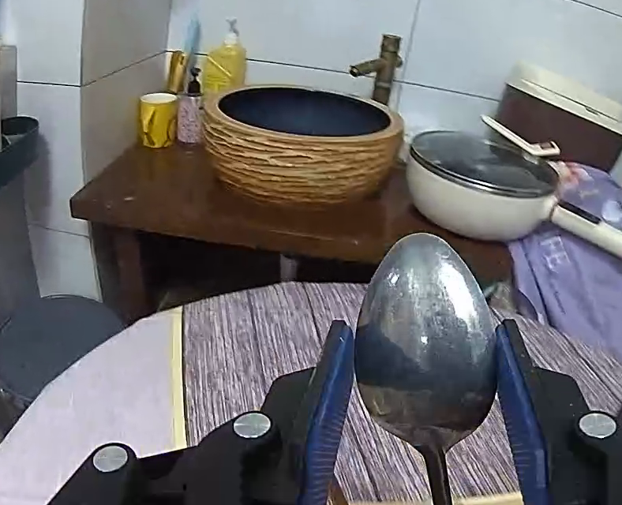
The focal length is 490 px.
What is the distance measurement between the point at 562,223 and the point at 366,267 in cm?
34.5

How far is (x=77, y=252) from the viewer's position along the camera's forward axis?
0.929m

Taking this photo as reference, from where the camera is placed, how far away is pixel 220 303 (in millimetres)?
596

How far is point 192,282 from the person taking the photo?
0.989 metres

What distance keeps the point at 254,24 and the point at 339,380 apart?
1.105m

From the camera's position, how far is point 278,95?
101.4 cm

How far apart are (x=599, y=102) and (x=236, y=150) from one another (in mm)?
754

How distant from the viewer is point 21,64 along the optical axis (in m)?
0.740

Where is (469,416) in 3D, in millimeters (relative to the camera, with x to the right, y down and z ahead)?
(37, 41, 109)

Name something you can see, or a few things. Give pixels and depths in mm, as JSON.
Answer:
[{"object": "striped worktop", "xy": [256, 353], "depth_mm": 532}, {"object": "metal spoon", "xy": [428, 369], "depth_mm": 110}]

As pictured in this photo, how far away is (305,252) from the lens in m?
0.791

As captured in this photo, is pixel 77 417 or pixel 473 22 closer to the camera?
pixel 77 417

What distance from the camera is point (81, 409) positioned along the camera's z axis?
1.409 ft

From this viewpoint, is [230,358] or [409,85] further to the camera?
[409,85]

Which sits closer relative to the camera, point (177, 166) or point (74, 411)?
point (74, 411)

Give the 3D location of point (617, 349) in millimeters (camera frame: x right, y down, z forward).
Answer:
(501, 175, 685)

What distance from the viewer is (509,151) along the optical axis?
2.824 ft

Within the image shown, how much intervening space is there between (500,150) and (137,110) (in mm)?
779
